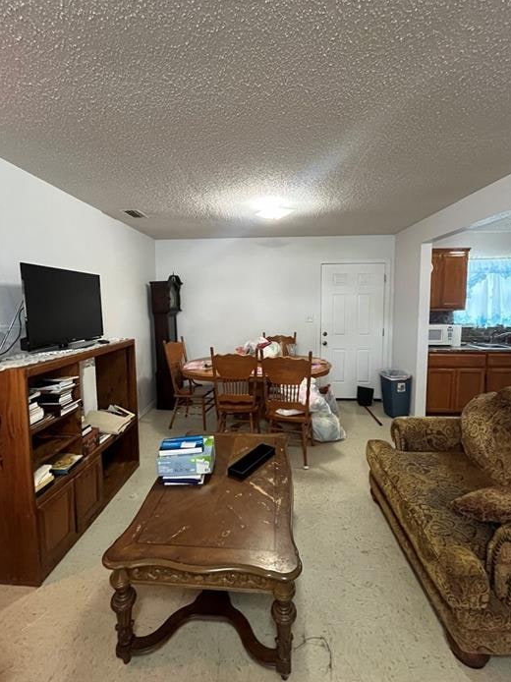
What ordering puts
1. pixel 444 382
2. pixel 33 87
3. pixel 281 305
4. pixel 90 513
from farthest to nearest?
pixel 281 305, pixel 444 382, pixel 90 513, pixel 33 87

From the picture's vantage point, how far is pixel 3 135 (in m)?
1.61

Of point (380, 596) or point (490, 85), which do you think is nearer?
point (490, 85)

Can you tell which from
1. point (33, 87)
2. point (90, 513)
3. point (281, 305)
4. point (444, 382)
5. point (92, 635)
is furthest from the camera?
point (281, 305)

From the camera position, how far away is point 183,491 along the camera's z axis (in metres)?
1.64

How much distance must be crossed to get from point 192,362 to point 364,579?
274 centimetres

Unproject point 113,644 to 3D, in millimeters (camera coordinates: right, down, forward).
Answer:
(-624, 1322, 1426)

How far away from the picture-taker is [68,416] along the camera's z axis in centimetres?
204

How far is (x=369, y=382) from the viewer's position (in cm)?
467

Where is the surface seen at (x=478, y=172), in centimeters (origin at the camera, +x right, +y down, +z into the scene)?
(158, -120, 223)

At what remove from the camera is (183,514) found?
1467 millimetres

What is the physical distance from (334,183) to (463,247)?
9.41ft

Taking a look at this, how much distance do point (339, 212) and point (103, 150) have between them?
226 centimetres

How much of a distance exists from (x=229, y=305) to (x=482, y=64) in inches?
146

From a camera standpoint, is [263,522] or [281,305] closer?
[263,522]

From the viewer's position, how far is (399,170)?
216 centimetres

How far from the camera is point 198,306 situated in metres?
4.64

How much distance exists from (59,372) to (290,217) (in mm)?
2635

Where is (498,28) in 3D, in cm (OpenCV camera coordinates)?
(79, -102, 100)

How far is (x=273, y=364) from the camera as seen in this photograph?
287cm

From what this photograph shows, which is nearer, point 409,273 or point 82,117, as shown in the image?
point 82,117

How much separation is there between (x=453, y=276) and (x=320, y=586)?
12.4 feet

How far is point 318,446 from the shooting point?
3.27m
